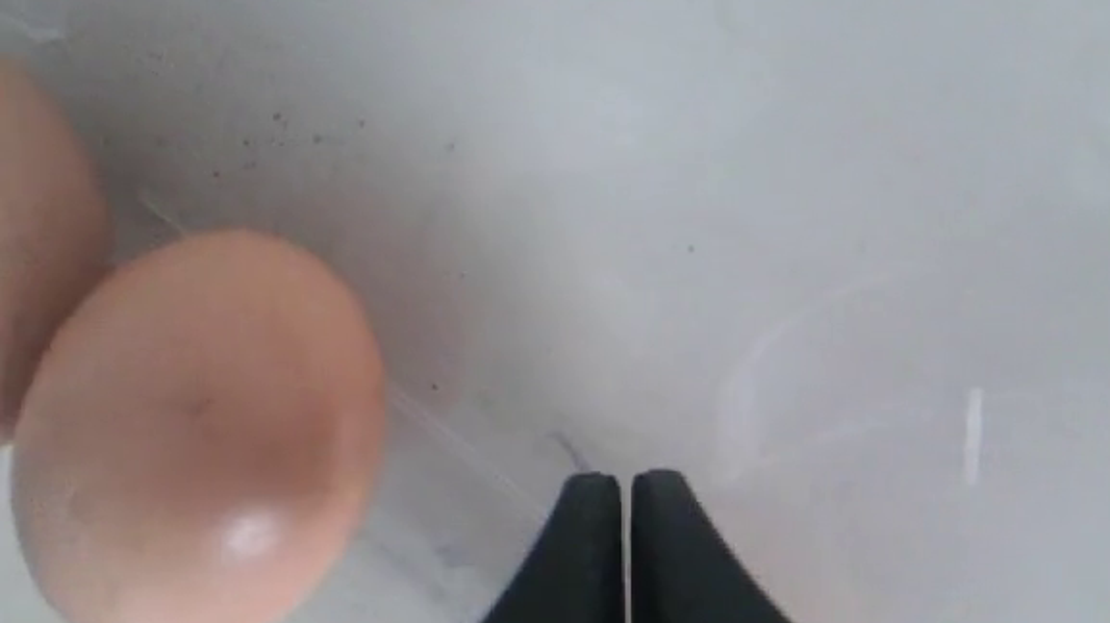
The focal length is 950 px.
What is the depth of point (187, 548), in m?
0.106
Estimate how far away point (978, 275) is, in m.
0.122
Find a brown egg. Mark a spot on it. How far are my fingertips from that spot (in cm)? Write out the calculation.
Where the fingertips would meet: at (625, 546), depth ≈ 12.0 cm
Brown egg: at (202, 423), depth ≈ 10.5 cm
Ahead = object depth − fingertip depth = 10.5 − 12.0 = -1.5 cm
Right of the fingertips ≈ -4.7 cm
Down from the fingertips ≈ -1.8 cm
Total distance = √(ahead² + right² + down²) = √((-1.5)² + (-4.7)² + (-1.8)²) = 5.3 cm
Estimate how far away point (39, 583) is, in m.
0.112
